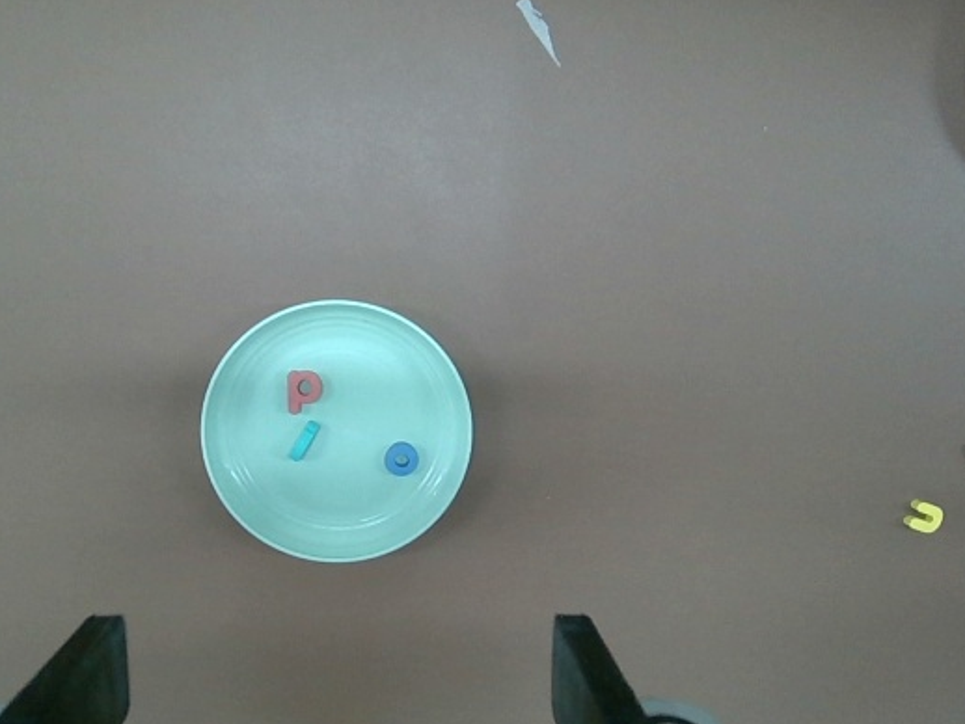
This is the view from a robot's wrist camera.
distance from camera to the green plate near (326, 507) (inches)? About 21.9 in
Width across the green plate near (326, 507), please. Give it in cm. About 19.6 cm
